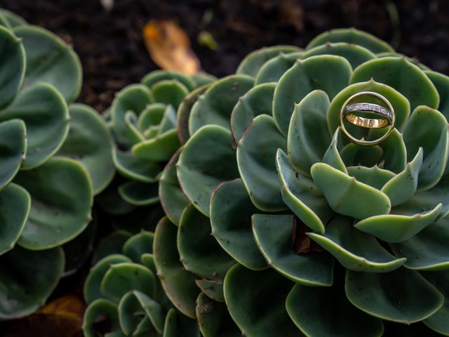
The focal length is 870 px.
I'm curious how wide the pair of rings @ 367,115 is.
~0.020 metres
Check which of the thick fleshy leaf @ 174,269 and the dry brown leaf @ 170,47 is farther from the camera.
The dry brown leaf
